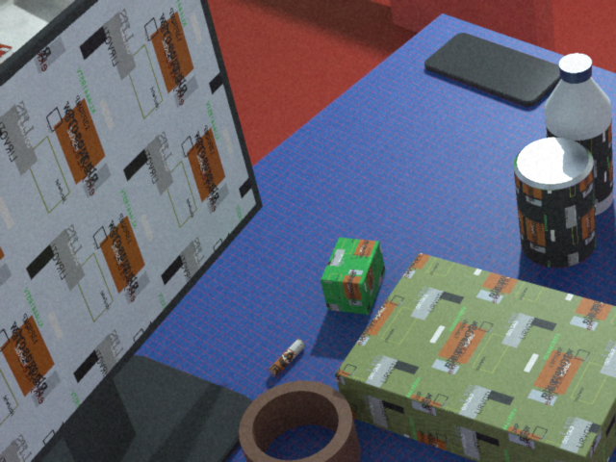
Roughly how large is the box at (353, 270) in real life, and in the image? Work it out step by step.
Actual size ≈ 7.3 cm
Opposite edges: (348, 312), (357, 238)
Apparent size = sqrt((357 - 348)^2 + (312 - 238)^2) = 75 px
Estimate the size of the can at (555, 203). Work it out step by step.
Actual size ≈ 12.5 cm
Opposite edges: (552, 138), (558, 266)
Apparent size = sqrt((558 - 552)^2 + (266 - 138)^2) = 128 px
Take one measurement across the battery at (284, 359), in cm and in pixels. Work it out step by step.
Actual size ≈ 4.6 cm
Opposite edges: (270, 374), (303, 341)
Apparent size = sqrt((303 - 270)^2 + (374 - 341)^2) = 47 px
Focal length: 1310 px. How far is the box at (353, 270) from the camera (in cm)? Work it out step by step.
Distance from the camera = focal length * actual size / apparent size = 1310 * 7.3 / 75 = 127.5 cm
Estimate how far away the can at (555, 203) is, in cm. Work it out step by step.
Distance from the camera = focal length * actual size / apparent size = 1310 * 12.5 / 128 = 127.9 cm
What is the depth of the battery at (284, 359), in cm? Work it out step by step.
Distance from the camera = focal length * actual size / apparent size = 1310 * 4.6 / 47 = 128.2 cm
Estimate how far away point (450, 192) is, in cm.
139.1
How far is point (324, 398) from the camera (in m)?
1.154
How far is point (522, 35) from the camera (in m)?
2.843
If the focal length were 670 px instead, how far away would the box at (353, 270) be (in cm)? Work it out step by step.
Distance from the camera = focal length * actual size / apparent size = 670 * 7.3 / 75 = 65.2 cm
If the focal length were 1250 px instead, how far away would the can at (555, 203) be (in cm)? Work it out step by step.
Distance from the camera = focal length * actual size / apparent size = 1250 * 12.5 / 128 = 122.1 cm
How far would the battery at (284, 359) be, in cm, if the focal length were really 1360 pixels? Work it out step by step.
Distance from the camera = focal length * actual size / apparent size = 1360 * 4.6 / 47 = 133.1 cm
